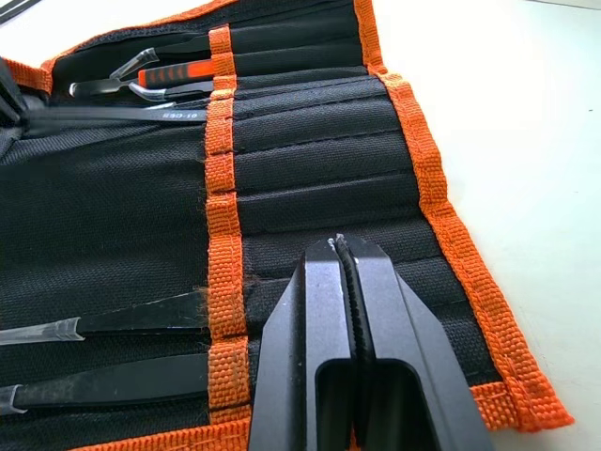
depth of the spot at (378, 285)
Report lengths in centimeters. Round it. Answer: 7 cm, roughly.
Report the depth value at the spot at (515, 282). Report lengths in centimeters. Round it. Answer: The spot at (515, 282) sits about 10 cm away.
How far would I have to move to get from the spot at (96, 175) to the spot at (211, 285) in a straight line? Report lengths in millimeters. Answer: They're about 67 mm apart.
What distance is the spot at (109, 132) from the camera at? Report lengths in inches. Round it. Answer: Depth: 6 in.
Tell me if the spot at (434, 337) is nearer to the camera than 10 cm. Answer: Yes
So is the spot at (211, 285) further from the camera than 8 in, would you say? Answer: No
